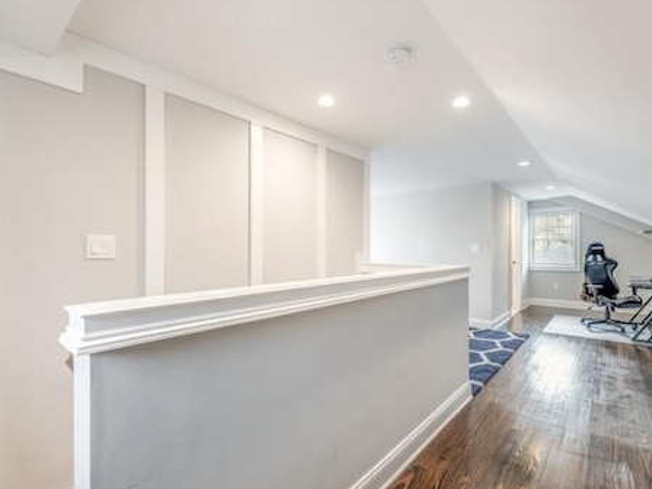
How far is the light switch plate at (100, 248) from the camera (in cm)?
182.3
